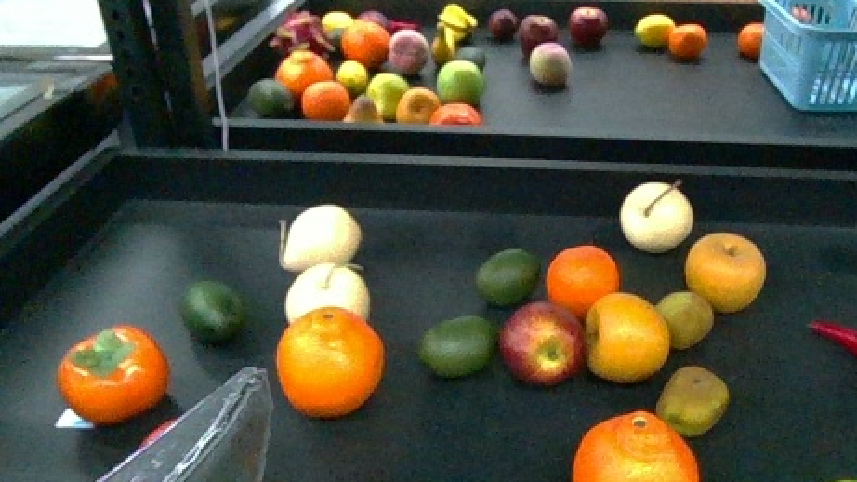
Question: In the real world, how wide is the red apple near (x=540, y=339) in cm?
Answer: It measures about 8.0 cm.

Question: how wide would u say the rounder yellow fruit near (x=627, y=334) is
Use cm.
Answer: Best guess: 7.8 cm.

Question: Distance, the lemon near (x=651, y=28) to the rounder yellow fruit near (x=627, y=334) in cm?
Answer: Around 101.1 cm.

